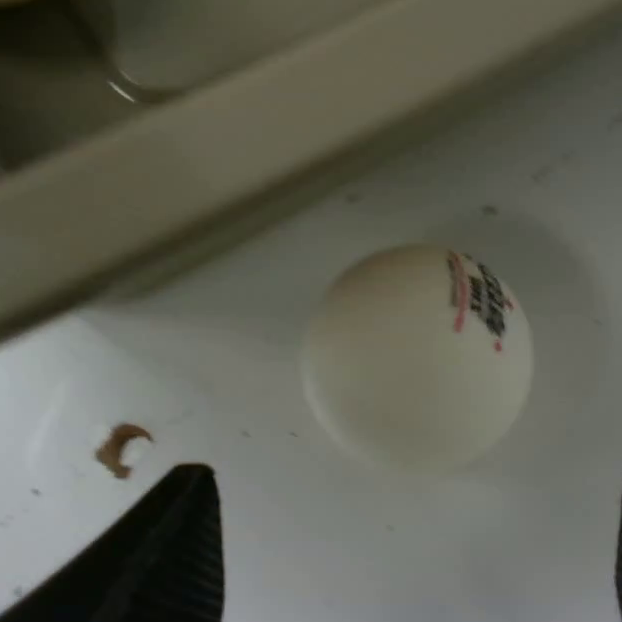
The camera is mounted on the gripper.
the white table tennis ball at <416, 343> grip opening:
36 mm
